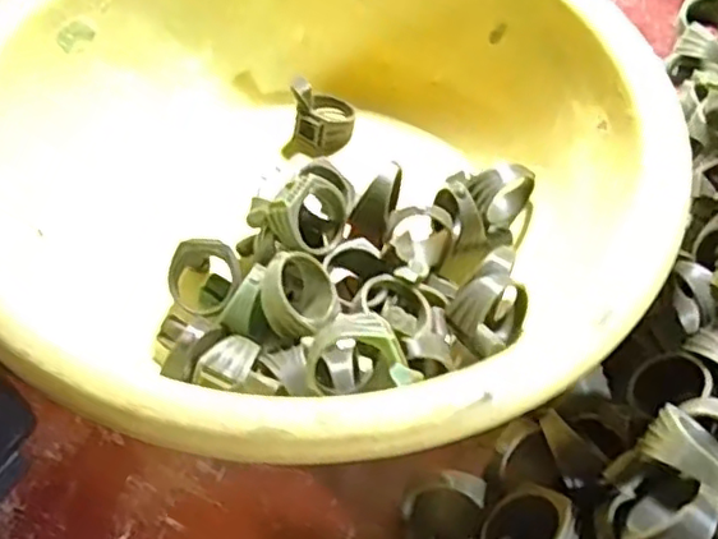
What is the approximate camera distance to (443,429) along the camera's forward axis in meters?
0.17

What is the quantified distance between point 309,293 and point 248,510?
2.91 inches

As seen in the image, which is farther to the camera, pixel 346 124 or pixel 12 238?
pixel 346 124

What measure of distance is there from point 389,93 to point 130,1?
0.386ft

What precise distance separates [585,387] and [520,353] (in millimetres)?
50

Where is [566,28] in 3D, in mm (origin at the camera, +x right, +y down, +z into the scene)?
(76, -88, 273)

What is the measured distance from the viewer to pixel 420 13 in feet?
1.04

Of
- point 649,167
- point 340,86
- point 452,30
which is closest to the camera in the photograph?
point 649,167

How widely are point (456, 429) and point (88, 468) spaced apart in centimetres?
13.0

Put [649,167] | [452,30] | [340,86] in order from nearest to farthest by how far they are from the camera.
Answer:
[649,167] → [452,30] → [340,86]

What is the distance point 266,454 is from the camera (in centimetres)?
16.8

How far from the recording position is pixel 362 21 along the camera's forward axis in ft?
1.07

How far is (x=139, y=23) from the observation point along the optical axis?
29.8 cm

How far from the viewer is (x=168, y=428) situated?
170mm

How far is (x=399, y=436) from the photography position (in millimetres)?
170

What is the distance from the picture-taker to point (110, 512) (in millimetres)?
231

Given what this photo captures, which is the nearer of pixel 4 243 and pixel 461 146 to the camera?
pixel 4 243

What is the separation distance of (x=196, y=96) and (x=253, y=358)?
0.14 m

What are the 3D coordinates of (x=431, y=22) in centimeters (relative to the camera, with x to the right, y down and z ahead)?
(3.1, -10.5, 31.7)

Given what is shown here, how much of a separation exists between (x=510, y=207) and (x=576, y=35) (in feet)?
0.23

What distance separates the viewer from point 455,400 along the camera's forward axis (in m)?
0.17

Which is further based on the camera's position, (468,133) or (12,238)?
(468,133)

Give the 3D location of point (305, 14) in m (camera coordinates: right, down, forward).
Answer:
(-0.023, -0.111, 0.326)
